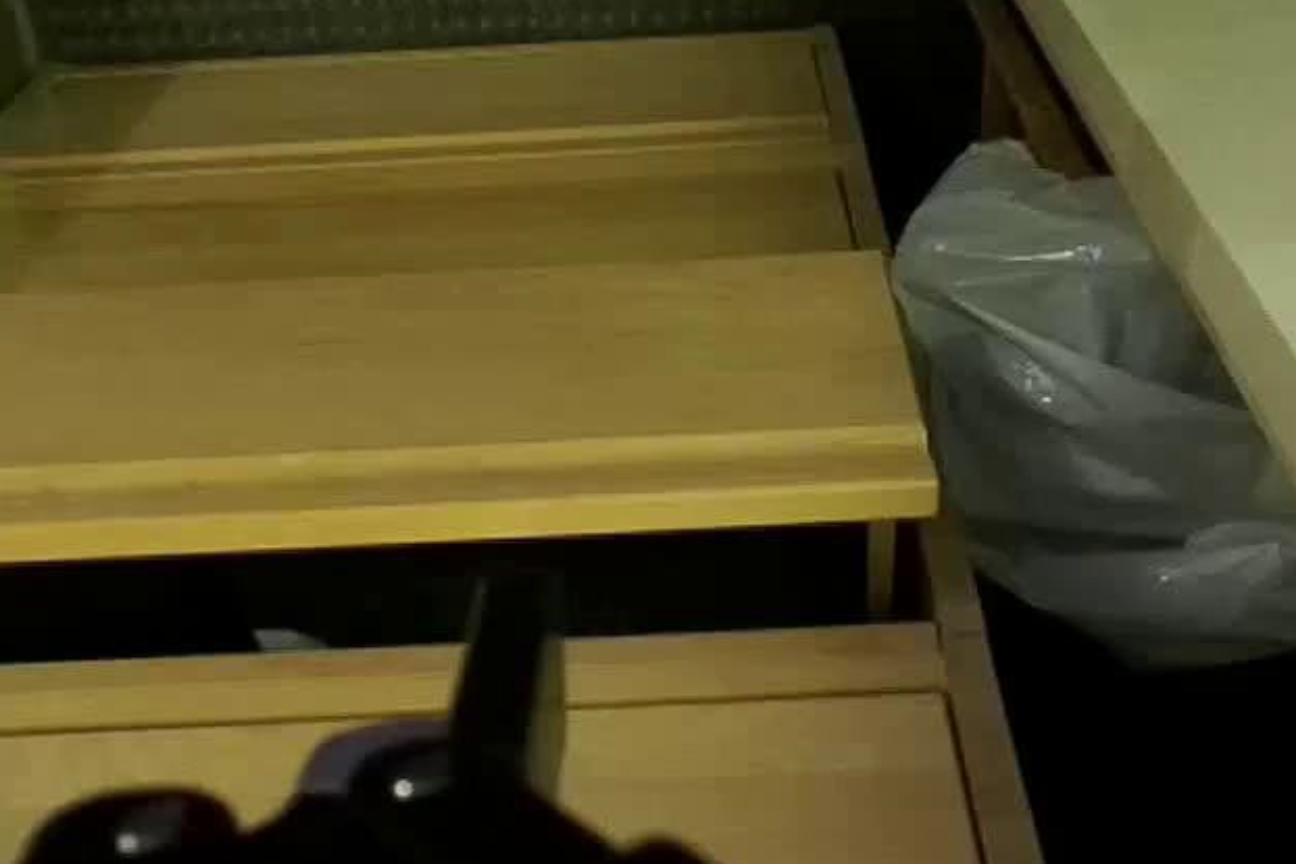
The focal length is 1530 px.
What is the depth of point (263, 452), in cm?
64.2
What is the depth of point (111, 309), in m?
0.752
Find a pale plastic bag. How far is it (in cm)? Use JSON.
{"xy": [1111, 477], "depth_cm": 76.7}
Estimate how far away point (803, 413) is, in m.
0.647
